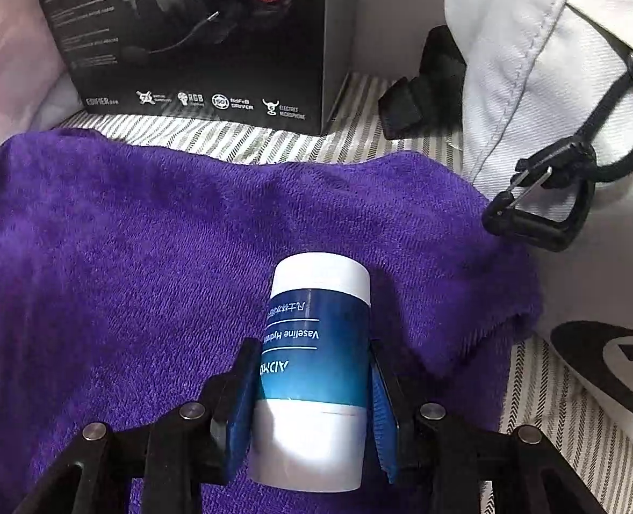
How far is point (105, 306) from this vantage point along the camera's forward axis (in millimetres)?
132

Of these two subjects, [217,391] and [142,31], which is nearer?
[217,391]

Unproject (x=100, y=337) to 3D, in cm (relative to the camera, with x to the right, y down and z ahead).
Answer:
(-10.0, 3.6, 12.5)

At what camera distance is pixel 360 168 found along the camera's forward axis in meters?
0.14

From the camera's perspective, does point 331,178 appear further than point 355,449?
Yes

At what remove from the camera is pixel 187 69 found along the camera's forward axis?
166 millimetres

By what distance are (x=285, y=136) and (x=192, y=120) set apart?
0.225 ft

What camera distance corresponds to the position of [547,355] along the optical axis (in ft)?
0.42

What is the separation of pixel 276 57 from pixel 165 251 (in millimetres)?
114

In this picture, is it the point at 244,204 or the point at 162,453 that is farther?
the point at 244,204

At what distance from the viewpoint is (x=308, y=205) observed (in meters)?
0.12

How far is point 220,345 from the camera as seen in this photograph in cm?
12.6

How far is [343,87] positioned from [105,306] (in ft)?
0.68

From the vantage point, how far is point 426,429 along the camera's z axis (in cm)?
7.0

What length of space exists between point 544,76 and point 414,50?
17.5cm

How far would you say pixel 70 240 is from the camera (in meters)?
0.15

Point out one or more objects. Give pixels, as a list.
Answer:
- white Nike bag [601,167]

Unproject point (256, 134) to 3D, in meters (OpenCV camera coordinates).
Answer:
(-0.038, -0.077, 0.195)
